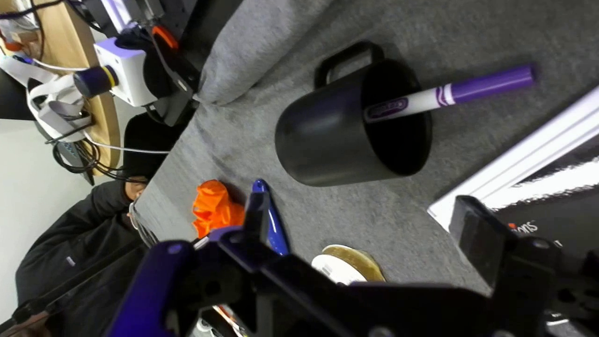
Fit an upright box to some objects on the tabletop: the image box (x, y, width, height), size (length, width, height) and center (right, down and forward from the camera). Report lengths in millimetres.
- black mug: [275, 41, 156, 145]; [96, 93, 84]; [38, -40, 272] mm

